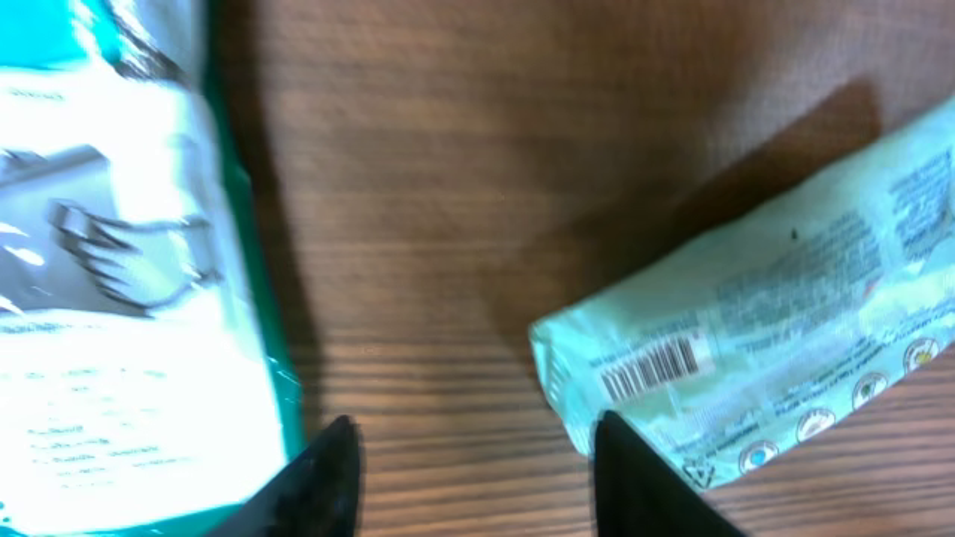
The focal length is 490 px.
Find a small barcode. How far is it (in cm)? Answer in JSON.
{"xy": [664, 363], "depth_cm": 12.5}
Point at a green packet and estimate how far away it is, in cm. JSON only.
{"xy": [748, 340], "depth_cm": 12.5}
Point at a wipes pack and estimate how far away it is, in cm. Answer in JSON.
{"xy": [151, 433], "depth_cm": 11.2}
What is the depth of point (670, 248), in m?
0.136
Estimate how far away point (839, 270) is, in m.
0.121
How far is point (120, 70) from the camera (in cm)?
7.9
